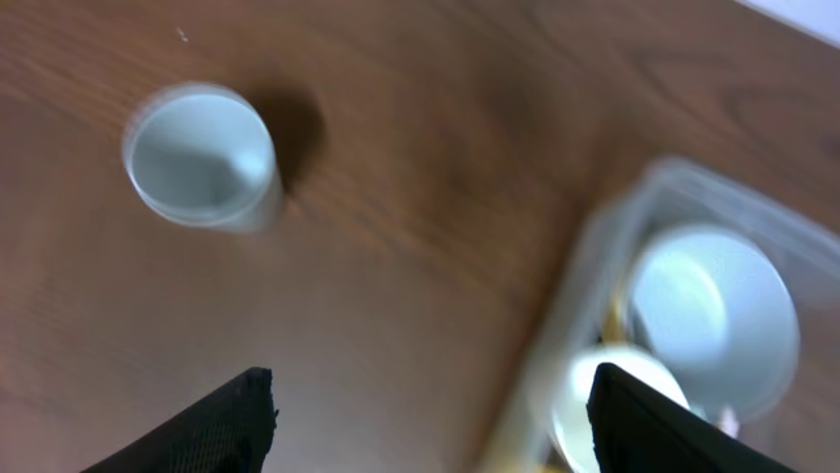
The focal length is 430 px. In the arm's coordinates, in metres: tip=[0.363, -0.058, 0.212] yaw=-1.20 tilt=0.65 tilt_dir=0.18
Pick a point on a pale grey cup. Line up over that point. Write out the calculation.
Pale grey cup: at (200, 163)
Where the gripper would land: (378, 338)
Offset right in the picture ≈ -0.126 m
Offset up in the picture ≈ 0.118 m
Picture right, in the arm's axes = (cos(yaw), sin(yaw)) = (cos(-1.20), sin(-1.20)) = (0.362, -0.932)
Picture up, in the arm's axes = (-sin(yaw), cos(yaw)) = (0.932, 0.362)
Move = offset right × picture right + offset up × picture up = -0.126 × (0.362, -0.932) + 0.118 × (0.932, 0.362) = (0.064, 0.160) m
Goal = tip + move = (0.363, -0.058) + (0.064, 0.160) = (0.427, 0.102) m
Length of the move = √(0.064² + 0.160²) = 0.172 m
Already lined up (within 0.02 m)? 0.172 ≥ 0.02, so no
